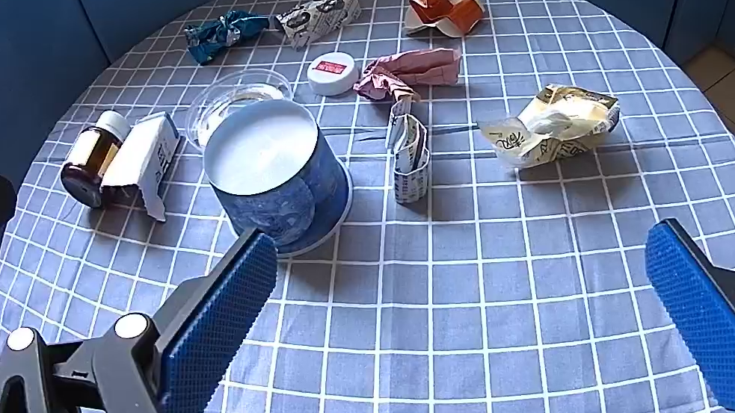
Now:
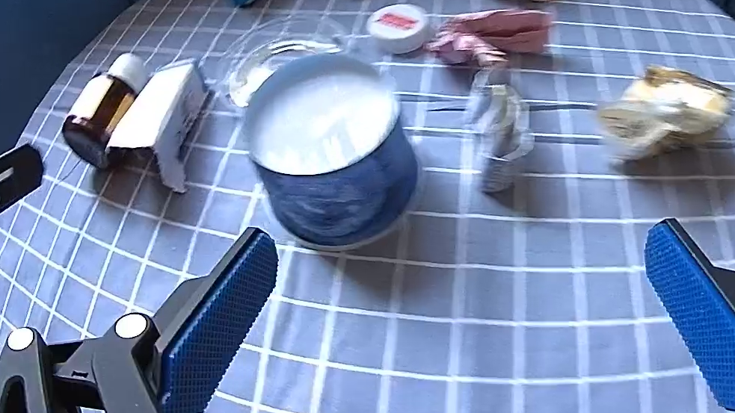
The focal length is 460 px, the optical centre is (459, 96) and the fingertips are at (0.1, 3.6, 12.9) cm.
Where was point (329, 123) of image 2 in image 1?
[270, 155]
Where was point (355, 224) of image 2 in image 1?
[296, 234]
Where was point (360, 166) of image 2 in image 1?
[292, 185]
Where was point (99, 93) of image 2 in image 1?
[89, 144]
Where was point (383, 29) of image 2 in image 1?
[320, 75]
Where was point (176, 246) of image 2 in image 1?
[160, 264]
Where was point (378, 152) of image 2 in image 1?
[305, 173]
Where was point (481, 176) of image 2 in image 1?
[394, 190]
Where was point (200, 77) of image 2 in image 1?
[172, 126]
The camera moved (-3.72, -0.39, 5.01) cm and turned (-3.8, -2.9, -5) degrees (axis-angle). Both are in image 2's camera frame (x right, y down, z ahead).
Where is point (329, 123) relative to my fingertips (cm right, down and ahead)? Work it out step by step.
Same point in image 1: (270, 155)
Lens distortion: too large to triangulate
Depth by eye: about 19.1 cm
Right of the camera: about -5.6 cm
Down from the camera: about 1.2 cm
Offset = (right, down, depth) - fingertips = (-5.6, 1.2, 19.1) - (0.1, 3.6, 12.9) = (-5.7, -2.4, 6.2) cm
Would the fingertips close on that exact spot? no
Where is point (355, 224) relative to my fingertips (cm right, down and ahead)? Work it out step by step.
Same point in image 1: (296, 234)
Lens distortion: too large to triangulate
Depth by eye: about 19.3 cm
Right of the camera: about -4.6 cm
Down from the camera: about 5.6 cm
Offset = (right, down, depth) - fingertips = (-4.6, 5.6, 19.3) - (0.1, 3.6, 12.9) = (-4.7, 2.0, 6.4) cm
Would the fingertips close on that exact spot? no
